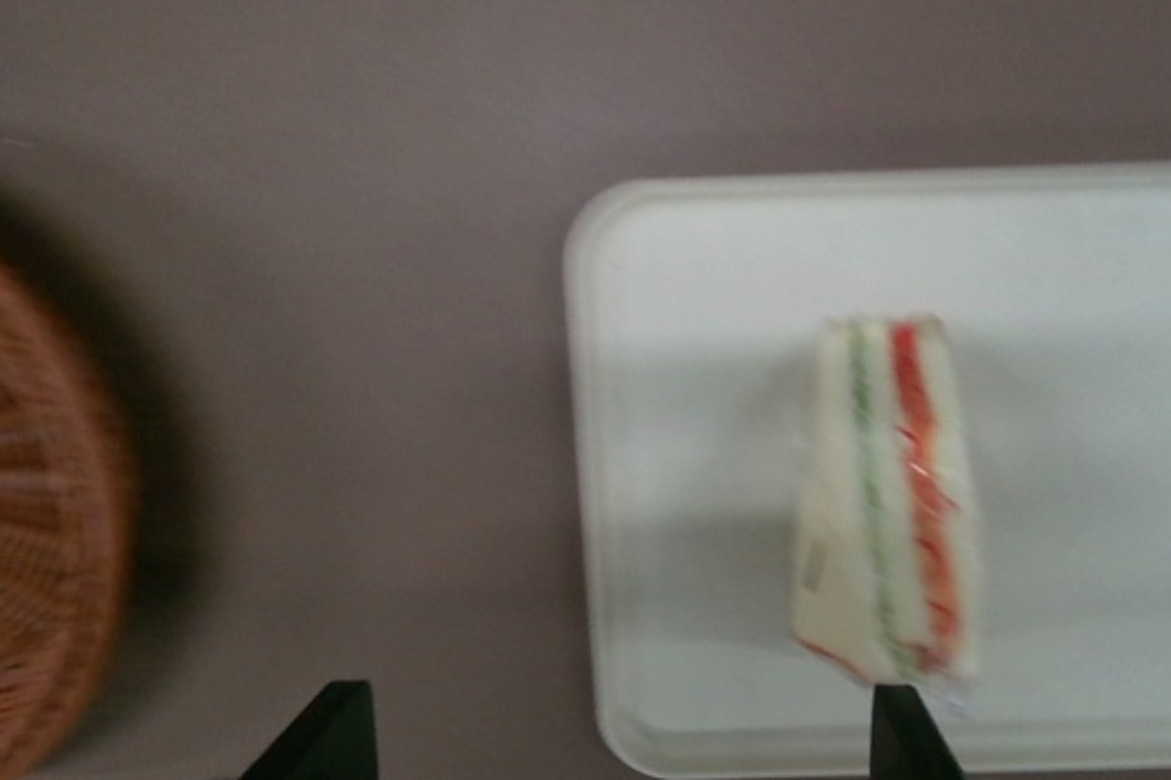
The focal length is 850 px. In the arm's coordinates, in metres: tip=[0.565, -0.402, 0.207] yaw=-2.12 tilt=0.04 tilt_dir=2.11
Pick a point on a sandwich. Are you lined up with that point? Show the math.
Sandwich: pixel (890, 510)
Going straight down, the gripper lands at: (670, 449)
Error right in the picture ≈ 0.079 m
Error up in the picture ≈ -0.006 m
Picture right, in the arm's axes = (cos(yaw), sin(yaw)) = (cos(-2.12), sin(-2.12)) = (-0.522, -0.853)
Picture up, in the arm's axes = (-sin(yaw), cos(yaw)) = (0.853, -0.522)
Move = error right × picture right + error up × picture up = 0.079 × (-0.522, -0.853) + (-0.006) × (0.853, -0.522) = (-0.046, -0.064) m
Goal = tip + move = (0.565, -0.402) + (-0.046, -0.064) = (0.519, -0.466) m
Distance to move = √((-0.046)² + (-0.064)²) = 0.079 m
Lined up (within 0.02 m)? 0.079 ≥ 0.02, so no
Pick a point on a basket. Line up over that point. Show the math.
Basket: pixel (42, 543)
Going straight down, the gripper lands at: (670, 449)
Error right in the picture ≈ -0.272 m
Error up in the picture ≈ -0.038 m
Picture right, in the arm's axes = (cos(yaw), sin(yaw)) = (cos(-2.12), sin(-2.12)) = (-0.522, -0.853)
Picture up, in the arm's axes = (-sin(yaw), cos(yaw)) = (0.853, -0.522)
Move = error right × picture right + error up × picture up = -0.272 × (-0.522, -0.853) + (-0.038) × (0.853, -0.522) = (0.110, 0.252) m
Goal = tip + move = (0.565, -0.402) + (0.110, 0.252) = (0.675, -0.150) m
Distance to move = √(0.110² + 0.252²) = 0.275 m
Lined up to begin with (within 0.02 m)? 0.275 ≥ 0.02, so no
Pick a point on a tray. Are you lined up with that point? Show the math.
Tray: pixel (1169, 325)
Going straight down, the gripper lands at: (670, 449)
Error right in the picture ≈ 0.209 m
Error up in the picture ≈ 0.052 m
Picture right, in the arm's axes = (cos(yaw), sin(yaw)) = (cos(-2.12), sin(-2.12)) = (-0.522, -0.853)
Picture up, in the arm's axes = (-sin(yaw), cos(yaw)) = (0.853, -0.522)
Move = error right × picture right + error up × picture up = 0.209 × (-0.522, -0.853) + 0.052 × (0.853, -0.522) = (-0.065, -0.205) m
Goal = tip + move = (0.565, -0.402) + (-0.065, -0.205) = (0.500, -0.607) m
Distance to move = √((-0.065)² + (-0.205)²) = 0.215 m
Lined up (within 0.02 m)? 0.215 ≥ 0.02, so no
